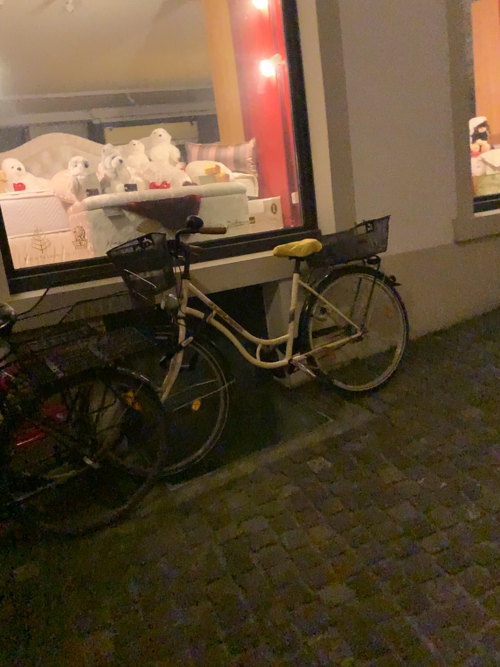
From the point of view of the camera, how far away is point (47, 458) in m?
2.07

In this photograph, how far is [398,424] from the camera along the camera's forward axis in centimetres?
270

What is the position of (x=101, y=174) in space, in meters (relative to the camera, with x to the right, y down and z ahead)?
(-0.78, -0.80, 2.91)

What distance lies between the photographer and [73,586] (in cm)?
193

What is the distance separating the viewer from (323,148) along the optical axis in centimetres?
322

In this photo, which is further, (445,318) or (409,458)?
(445,318)

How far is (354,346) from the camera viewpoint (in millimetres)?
3074

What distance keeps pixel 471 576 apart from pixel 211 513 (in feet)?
3.25

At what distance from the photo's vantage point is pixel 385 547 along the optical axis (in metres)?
1.89

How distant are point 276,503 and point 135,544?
57cm

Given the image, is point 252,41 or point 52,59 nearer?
point 52,59

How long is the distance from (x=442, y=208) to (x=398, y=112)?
708mm

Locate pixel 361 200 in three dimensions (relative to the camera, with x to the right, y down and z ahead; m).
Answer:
(0.69, -0.77, 3.37)

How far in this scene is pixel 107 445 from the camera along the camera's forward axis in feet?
7.27

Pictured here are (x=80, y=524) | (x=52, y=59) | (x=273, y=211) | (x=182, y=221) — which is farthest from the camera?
(x=273, y=211)

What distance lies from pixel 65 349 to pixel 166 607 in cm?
93

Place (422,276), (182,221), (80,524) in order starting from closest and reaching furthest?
(80,524), (182,221), (422,276)

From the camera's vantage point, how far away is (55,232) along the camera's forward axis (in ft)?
9.22

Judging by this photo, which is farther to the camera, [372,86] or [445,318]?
[445,318]

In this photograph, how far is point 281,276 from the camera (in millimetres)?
3021

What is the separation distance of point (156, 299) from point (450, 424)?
1.49 meters

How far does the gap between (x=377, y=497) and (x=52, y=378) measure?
4.30 feet

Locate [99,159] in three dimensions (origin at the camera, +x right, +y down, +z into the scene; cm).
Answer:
(-78, -87, 288)
